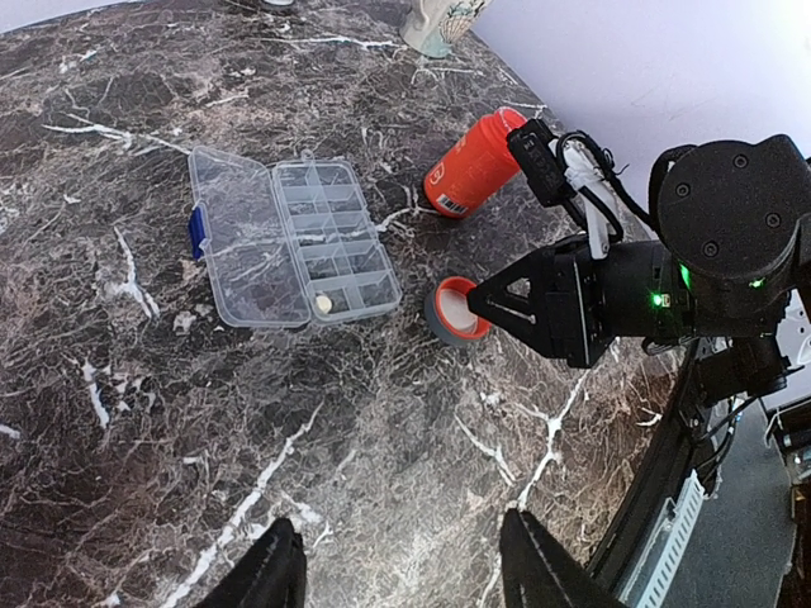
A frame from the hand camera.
Question: Is the orange bottle over 4 centimeters wide? Reply YES or NO.
Answer: YES

Question: If someone slid the decorated mug over to the orange bottle, would it travel up or down in the frame?
Answer: down

